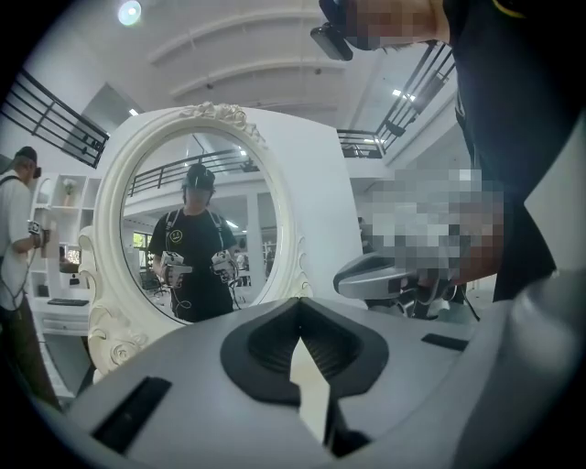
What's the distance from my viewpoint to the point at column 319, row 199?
84.1 centimeters

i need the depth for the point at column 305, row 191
83.6 centimeters

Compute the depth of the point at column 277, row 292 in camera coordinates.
41.2 centimeters

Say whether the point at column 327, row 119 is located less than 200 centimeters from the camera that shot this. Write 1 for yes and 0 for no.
0

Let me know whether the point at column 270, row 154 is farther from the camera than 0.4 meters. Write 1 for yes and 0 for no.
1

